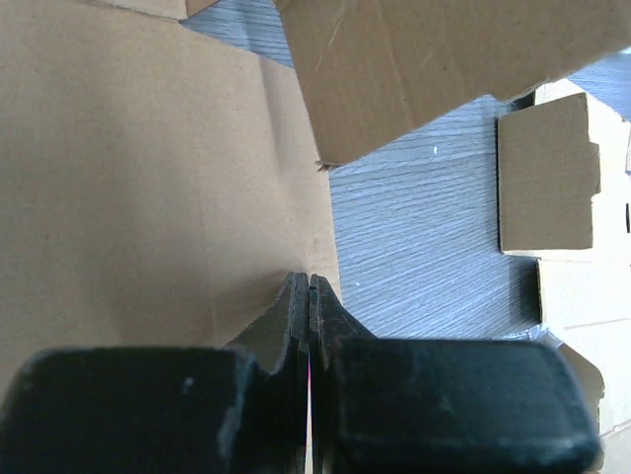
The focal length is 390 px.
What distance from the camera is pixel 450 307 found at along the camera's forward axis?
211 mm

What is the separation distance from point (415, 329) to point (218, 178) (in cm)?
12.1

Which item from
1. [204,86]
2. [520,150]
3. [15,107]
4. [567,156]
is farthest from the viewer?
[520,150]

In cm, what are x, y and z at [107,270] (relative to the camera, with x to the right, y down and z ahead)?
(-6.4, 0.9, 11.8)

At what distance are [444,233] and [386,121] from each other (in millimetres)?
124

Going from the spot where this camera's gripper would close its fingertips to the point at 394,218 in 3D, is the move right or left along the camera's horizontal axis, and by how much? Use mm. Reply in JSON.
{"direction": "right", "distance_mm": 42}

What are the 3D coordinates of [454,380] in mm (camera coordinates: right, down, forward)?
(12, 12, 33)

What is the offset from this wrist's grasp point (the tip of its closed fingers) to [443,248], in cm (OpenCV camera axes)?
(7.2, -1.3, 6.2)

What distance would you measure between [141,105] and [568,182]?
0.213 metres

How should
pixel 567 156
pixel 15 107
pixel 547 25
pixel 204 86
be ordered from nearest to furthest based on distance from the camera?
pixel 547 25 → pixel 15 107 → pixel 204 86 → pixel 567 156

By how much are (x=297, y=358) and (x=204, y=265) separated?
0.226 ft

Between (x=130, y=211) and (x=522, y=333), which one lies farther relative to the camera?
(x=522, y=333)

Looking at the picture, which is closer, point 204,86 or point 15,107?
point 15,107

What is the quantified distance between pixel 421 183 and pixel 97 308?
0.518ft

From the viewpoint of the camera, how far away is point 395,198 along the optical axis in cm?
19.2

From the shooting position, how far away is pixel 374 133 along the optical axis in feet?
0.348

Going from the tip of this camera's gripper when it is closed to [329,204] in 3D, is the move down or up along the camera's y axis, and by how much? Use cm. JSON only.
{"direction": "up", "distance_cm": 3.3}

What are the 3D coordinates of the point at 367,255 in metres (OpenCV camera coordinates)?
(0.023, 0.007, 0.179)

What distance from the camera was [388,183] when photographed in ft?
0.623

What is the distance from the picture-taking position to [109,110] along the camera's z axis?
121 mm

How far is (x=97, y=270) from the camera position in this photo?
0.116m

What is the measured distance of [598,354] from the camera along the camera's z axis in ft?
1.028

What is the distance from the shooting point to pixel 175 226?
13.0 centimetres

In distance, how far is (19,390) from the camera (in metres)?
0.033

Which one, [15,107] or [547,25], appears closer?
[547,25]

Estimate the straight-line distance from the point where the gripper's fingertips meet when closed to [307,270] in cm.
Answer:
1.1

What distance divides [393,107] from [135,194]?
8.4 centimetres
